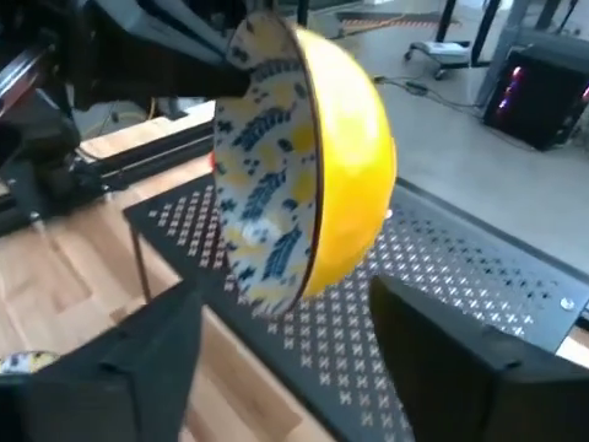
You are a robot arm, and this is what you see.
Question: to reach the bowl located at (304,155) the gripper should move how much each direction in its frame
Answer: Right 1.5 centimetres, up 1.7 centimetres, forward 10.4 centimetres.

